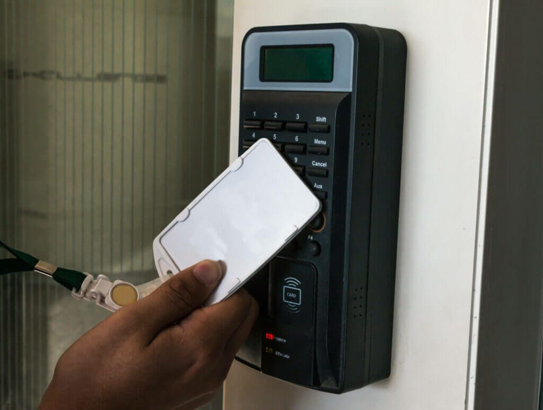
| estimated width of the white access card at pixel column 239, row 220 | 0.050 m. |
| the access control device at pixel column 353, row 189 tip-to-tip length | 0.190 m. |
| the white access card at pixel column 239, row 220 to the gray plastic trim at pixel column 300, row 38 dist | 0.101 m. |
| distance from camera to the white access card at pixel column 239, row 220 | 0.541 m. |
